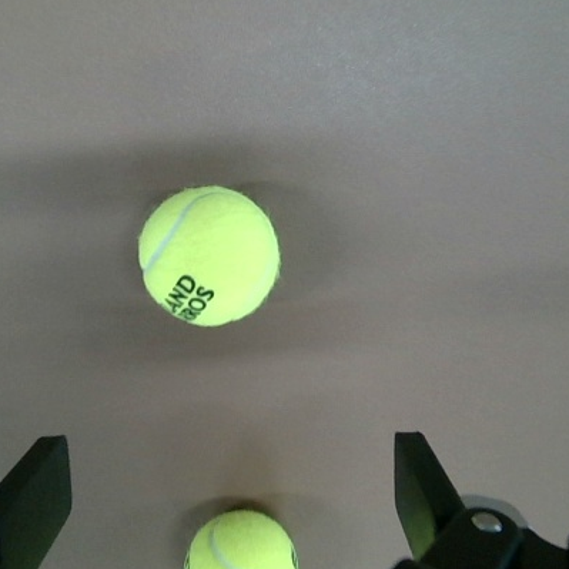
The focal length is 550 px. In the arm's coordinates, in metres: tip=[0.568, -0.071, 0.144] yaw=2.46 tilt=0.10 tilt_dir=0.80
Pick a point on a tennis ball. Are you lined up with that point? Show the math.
Tennis ball: pixel (210, 255)
Where the gripper would land: (245, 322)
Offset right in the picture ≈ -0.015 m
Offset up in the picture ≈ 0.036 m
Picture right, in the arm's axes = (cos(yaw), sin(yaw)) = (cos(2.46), sin(2.46)) = (-0.777, 0.630)
Picture up, in the arm's axes = (-sin(yaw), cos(yaw)) = (-0.630, -0.777)
Move = offset right * picture right + offset up * picture up = -0.015 * (-0.777, 0.630) + 0.036 * (-0.630, -0.777) = (-0.011, -0.037) m
New position = tip + move = (0.568, -0.071) + (-0.011, -0.037) = (0.557, -0.108) m
Distance to move = sqrt((-0.011)^2 + (-0.037)^2) = 0.039 m
Lined up (within 0.02 m)? 0.039 >= 0.02, so no
